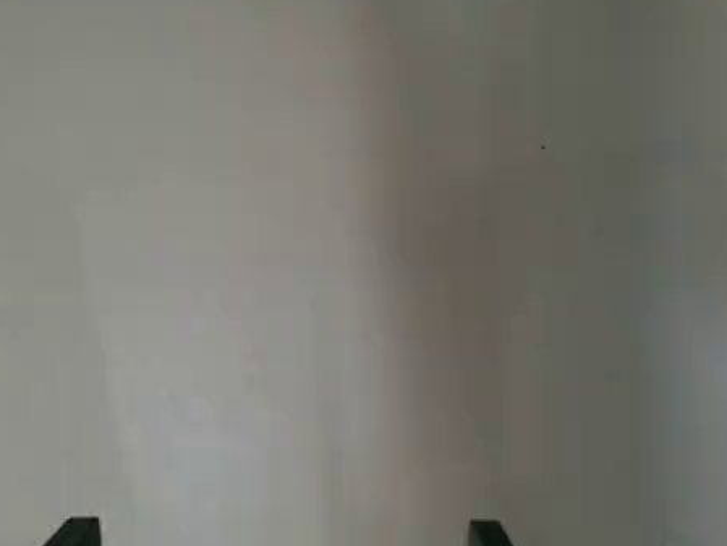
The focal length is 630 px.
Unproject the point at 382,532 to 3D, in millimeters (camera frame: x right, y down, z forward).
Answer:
(19, 251, 593)

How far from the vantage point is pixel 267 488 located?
58.3 centimetres

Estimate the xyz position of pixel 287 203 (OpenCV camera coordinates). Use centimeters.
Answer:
(-6.9, -6.2, 57.2)

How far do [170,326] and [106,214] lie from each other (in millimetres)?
117

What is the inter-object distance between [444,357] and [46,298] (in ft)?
1.223

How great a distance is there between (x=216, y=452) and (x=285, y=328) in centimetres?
13.7

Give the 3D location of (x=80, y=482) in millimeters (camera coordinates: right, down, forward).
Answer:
(-272, 200, 570)

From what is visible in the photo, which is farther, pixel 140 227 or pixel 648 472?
pixel 648 472

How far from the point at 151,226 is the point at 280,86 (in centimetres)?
17.0

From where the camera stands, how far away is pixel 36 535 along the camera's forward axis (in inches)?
22.41

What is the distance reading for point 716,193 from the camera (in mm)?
598

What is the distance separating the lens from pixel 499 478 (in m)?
0.598

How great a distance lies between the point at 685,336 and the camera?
0.603 meters

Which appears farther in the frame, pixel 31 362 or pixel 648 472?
pixel 648 472

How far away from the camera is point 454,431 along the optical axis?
593 mm

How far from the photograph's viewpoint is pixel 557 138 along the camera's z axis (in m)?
0.586

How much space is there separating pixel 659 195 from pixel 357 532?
422 mm

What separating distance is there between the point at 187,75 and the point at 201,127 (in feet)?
0.152

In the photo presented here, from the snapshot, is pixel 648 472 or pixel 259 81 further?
pixel 648 472

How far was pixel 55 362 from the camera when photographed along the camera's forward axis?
0.563m

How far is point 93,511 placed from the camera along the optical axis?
57.2 cm
